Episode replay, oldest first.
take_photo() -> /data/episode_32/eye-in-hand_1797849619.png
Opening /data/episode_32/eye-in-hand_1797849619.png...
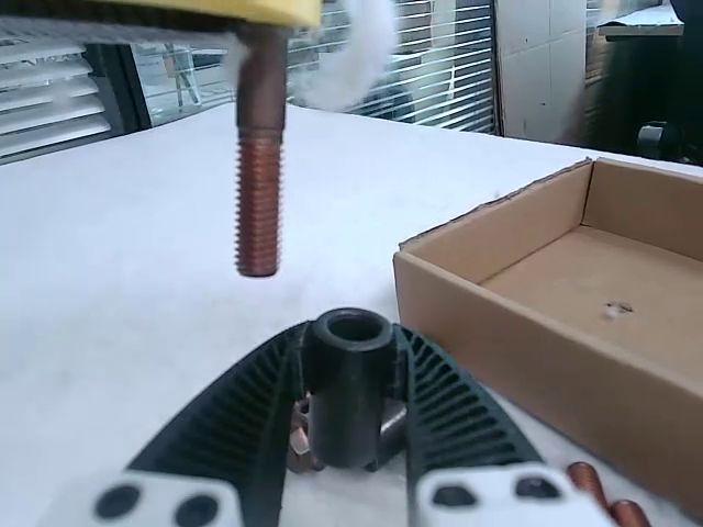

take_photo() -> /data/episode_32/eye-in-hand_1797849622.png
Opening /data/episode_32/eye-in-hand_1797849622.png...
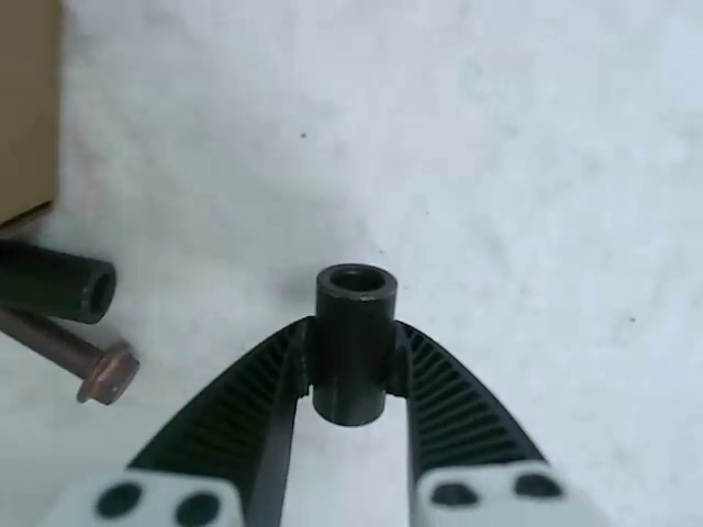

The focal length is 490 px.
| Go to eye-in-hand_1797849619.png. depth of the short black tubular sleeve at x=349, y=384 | 113 millimeters |
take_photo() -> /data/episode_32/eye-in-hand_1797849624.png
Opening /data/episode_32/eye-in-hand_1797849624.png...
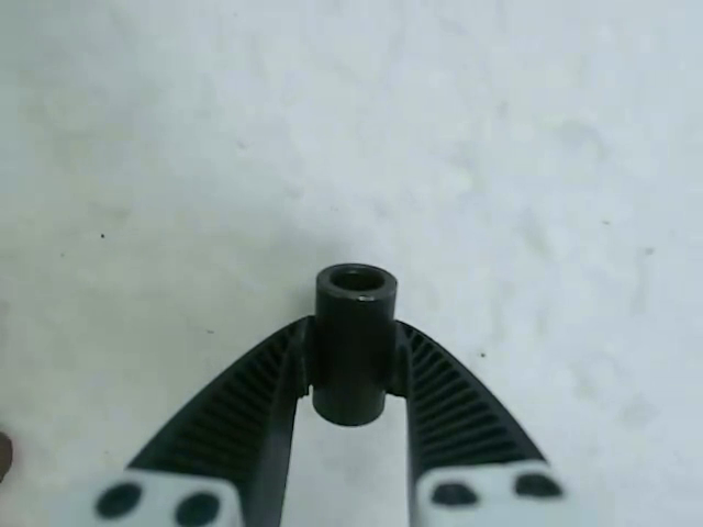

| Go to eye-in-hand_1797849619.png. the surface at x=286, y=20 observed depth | 82 millimeters |
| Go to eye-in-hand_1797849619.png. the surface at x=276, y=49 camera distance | 83 millimeters |
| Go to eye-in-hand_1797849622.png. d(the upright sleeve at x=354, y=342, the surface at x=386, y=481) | 91 millimeters |
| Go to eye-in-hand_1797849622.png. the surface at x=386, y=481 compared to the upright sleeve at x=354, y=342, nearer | The upright sleeve at x=354, y=342 |
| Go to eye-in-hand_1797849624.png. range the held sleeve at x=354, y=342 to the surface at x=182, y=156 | 67 millimeters |
